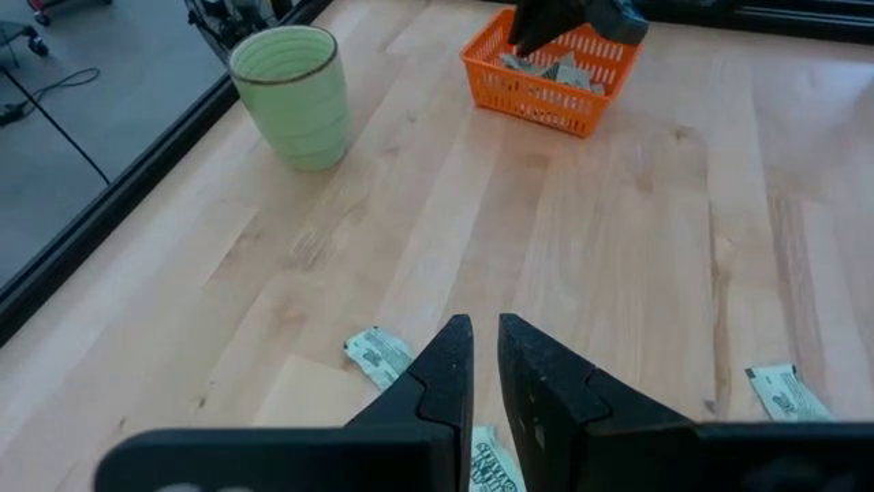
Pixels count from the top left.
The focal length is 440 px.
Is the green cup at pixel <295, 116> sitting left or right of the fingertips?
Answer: left
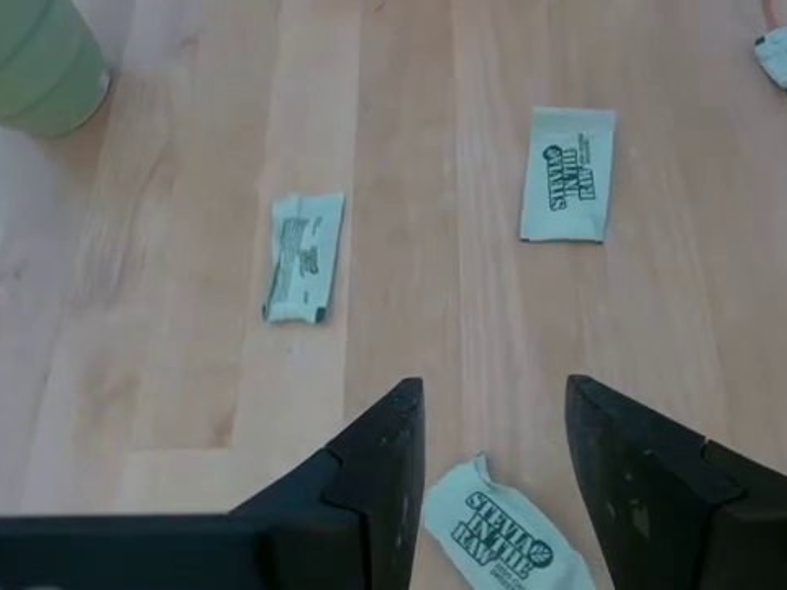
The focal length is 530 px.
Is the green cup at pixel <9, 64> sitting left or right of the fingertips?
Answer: left
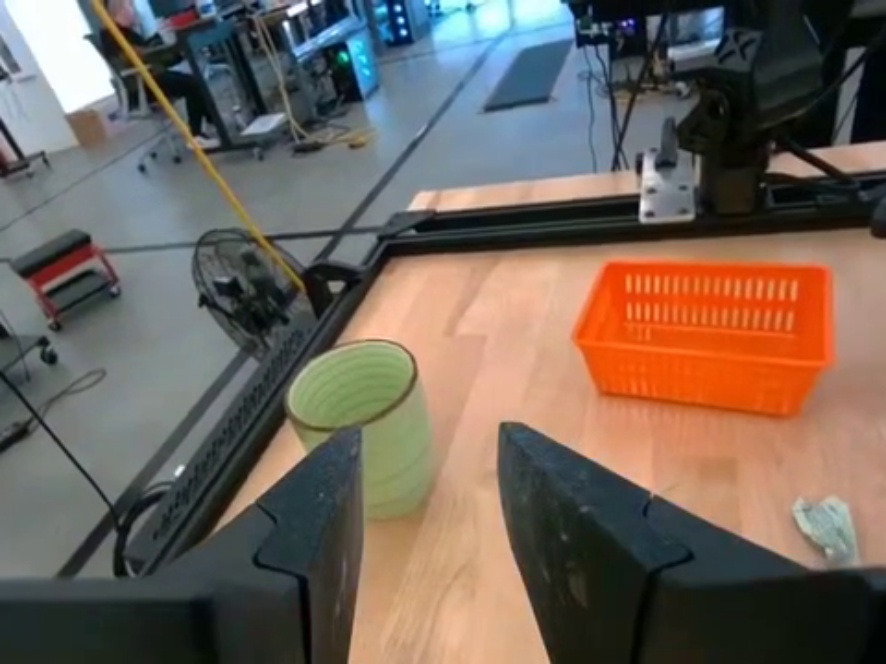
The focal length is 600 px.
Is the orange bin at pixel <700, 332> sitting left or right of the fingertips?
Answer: right
